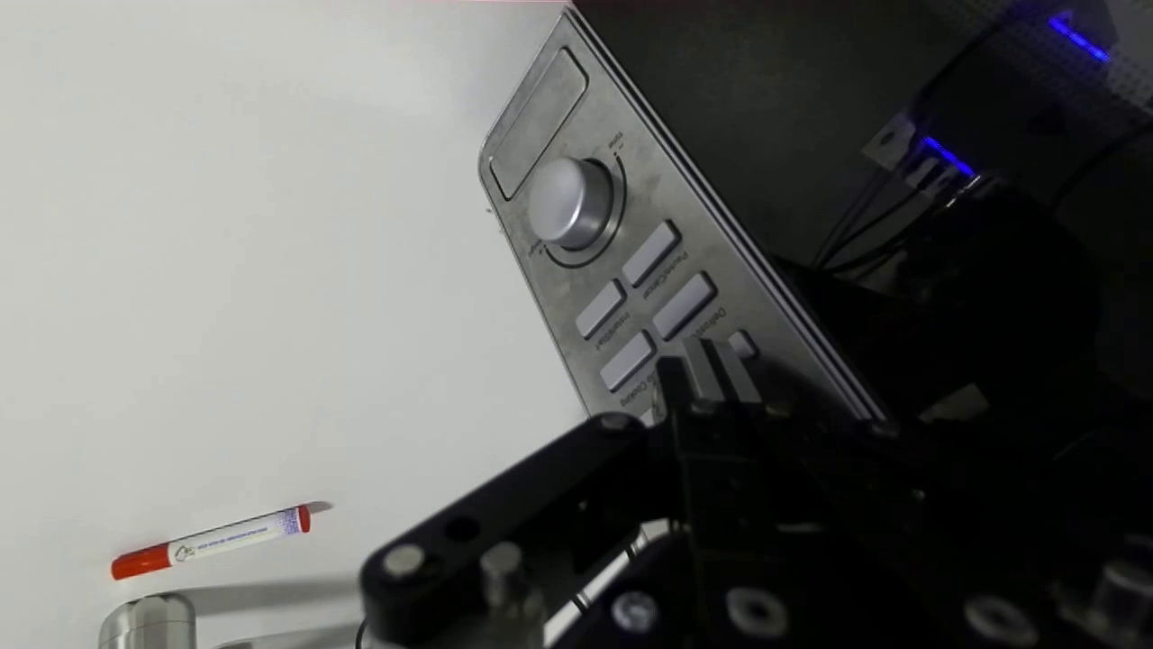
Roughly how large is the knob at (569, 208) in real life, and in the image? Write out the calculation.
Physical size ≈ 3.1 cm
Endpoints: (564, 250), (576, 159)
Size in the image = √((576 - 564)² + (250 - 159)²) = 92 px
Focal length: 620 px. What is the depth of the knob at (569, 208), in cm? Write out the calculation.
Distance from the camera = focal length × physical size / size in the image = 620 × 3.1 / 92 = 20.9 cm
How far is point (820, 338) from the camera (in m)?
0.154
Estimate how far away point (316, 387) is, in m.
0.392
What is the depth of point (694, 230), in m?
0.182
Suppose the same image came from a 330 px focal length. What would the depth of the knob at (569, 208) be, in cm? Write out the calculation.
Distance from the camera = focal length × physical size / size in the image = 330 × 3.1 / 92 = 11.1 cm
